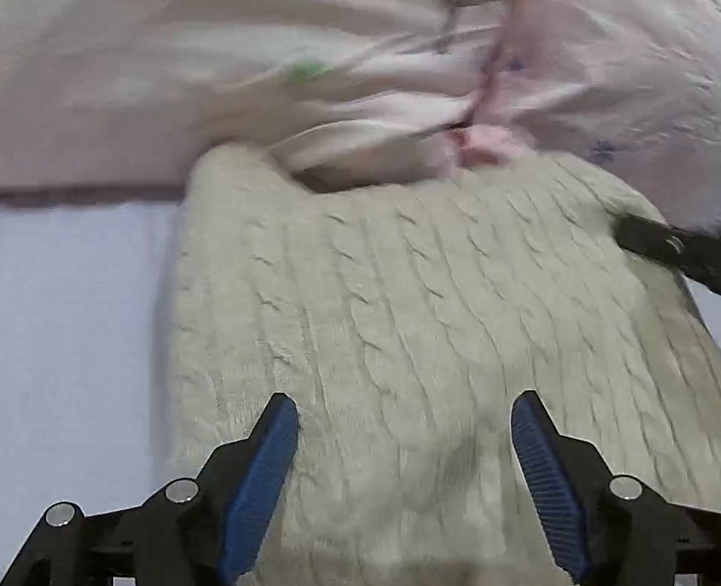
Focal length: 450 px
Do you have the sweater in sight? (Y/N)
Y

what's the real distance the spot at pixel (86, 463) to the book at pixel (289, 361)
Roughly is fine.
No book in view

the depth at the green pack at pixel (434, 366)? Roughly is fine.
Green pack not found

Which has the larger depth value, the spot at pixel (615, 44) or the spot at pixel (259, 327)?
The spot at pixel (615, 44)

